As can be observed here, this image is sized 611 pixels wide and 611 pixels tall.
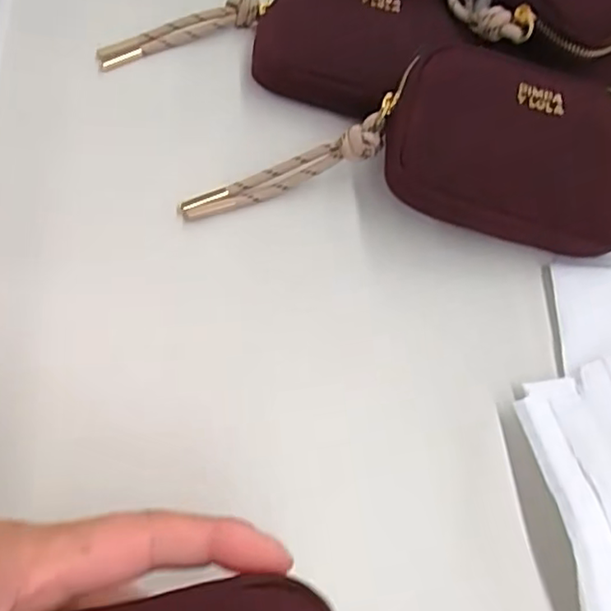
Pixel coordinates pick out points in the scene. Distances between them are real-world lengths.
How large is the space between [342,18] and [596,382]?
0.216 m

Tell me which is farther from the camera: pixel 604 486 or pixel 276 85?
pixel 276 85

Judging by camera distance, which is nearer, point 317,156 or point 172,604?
point 172,604

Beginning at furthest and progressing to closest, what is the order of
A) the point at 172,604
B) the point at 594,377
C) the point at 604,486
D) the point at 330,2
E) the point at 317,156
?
the point at 330,2, the point at 317,156, the point at 594,377, the point at 604,486, the point at 172,604

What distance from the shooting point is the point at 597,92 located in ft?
0.962

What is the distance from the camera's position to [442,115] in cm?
28.3

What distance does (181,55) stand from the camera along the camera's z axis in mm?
346

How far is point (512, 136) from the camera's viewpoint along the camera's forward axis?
0.284 m

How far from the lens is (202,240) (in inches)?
11.92

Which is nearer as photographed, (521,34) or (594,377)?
(594,377)

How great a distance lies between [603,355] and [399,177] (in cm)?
11.0

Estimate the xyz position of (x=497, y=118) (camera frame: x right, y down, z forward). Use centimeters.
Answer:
(8.6, -8.4, 28.5)

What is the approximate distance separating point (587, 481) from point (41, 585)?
0.184 m

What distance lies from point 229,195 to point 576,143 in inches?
6.24

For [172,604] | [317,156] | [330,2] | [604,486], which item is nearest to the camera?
[172,604]

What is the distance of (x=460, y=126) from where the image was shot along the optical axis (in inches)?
11.09

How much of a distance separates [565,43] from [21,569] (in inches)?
12.27

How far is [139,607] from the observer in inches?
7.27

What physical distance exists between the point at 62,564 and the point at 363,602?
0.509 feet

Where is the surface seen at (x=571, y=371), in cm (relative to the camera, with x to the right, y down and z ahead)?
(10.6, 2.5, 26.8)

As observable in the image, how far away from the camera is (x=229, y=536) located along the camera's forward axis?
19.2cm

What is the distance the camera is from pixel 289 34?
33.3 cm

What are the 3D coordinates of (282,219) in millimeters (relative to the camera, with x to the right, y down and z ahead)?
(-12, -43, 307)
